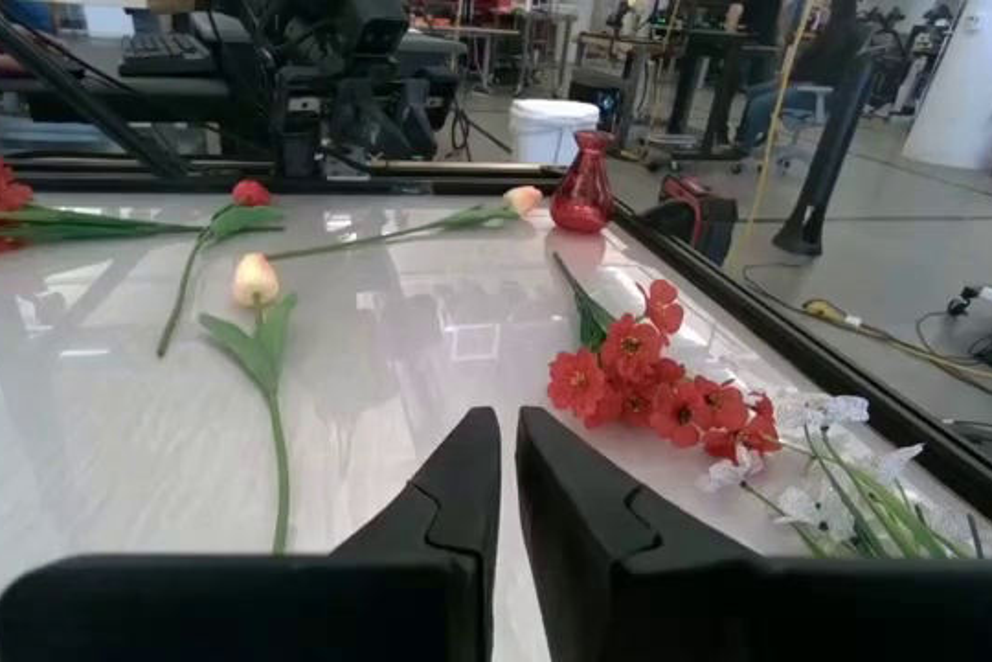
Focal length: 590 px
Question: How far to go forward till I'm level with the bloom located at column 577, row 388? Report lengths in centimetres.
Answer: 21.2

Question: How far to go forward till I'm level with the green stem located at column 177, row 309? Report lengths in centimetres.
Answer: 31.7

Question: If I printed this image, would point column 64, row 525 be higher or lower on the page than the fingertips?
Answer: lower

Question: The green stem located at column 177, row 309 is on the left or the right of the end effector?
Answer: left

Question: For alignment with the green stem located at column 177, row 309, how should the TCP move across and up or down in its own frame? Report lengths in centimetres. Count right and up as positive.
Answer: [-21.5, -8.2]

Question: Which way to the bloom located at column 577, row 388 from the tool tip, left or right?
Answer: right

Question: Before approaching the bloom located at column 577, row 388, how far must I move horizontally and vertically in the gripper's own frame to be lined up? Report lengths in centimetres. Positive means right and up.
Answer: [6.0, -9.4]

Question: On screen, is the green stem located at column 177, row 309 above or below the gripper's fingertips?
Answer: above

